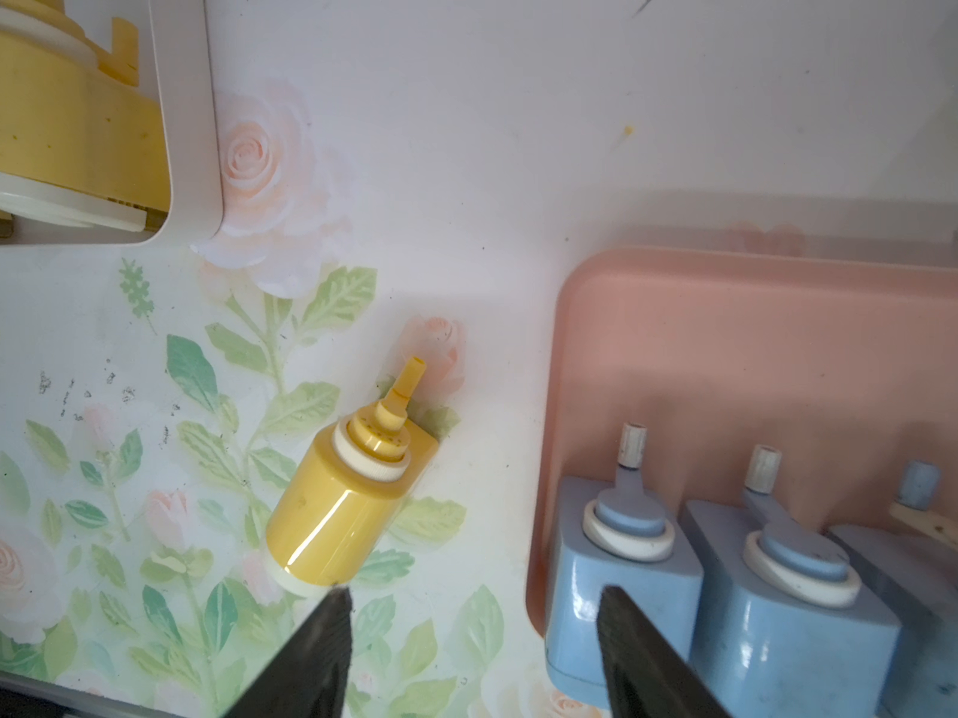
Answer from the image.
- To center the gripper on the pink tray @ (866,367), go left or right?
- Right
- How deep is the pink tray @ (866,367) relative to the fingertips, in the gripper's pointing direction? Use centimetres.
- 11 centimetres
